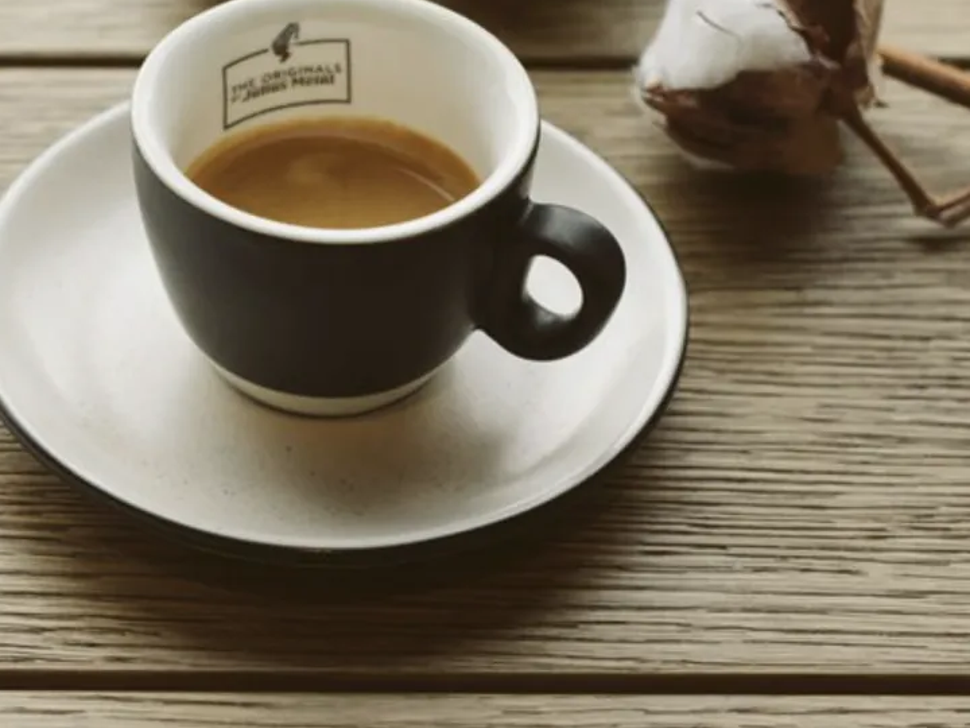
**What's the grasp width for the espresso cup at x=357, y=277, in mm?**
68 mm

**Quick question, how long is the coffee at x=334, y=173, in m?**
0.050 m

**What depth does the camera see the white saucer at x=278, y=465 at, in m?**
0.381 m

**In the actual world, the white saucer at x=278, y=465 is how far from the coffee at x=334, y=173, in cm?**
6.0 cm

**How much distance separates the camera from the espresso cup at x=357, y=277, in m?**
0.360 m

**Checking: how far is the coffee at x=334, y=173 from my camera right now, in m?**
0.416 m

